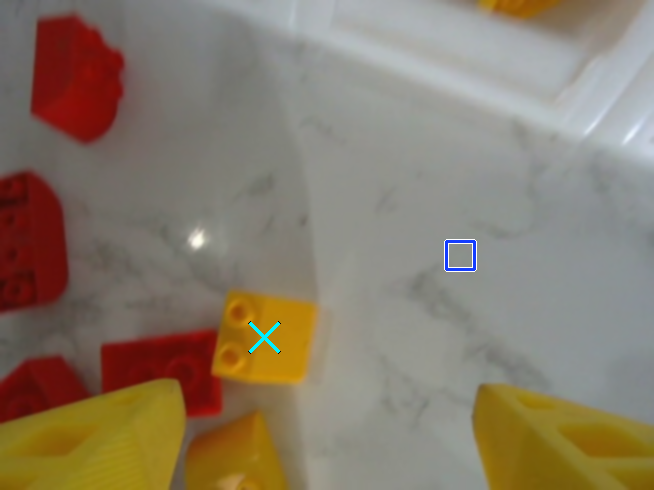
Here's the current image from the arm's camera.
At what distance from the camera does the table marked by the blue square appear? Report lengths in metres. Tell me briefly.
Estimated at 0.171 m.
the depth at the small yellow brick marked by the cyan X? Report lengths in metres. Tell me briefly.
The depth is 0.149 m.
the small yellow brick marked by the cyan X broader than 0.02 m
Yep
